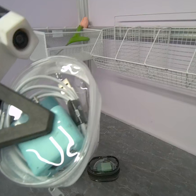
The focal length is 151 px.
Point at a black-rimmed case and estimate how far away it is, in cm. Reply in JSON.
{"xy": [103, 165], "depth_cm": 48.5}
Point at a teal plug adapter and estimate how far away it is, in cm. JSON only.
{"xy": [52, 147], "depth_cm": 10.1}
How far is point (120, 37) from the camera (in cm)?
62.4
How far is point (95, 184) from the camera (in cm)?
46.9
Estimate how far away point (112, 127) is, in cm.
72.8
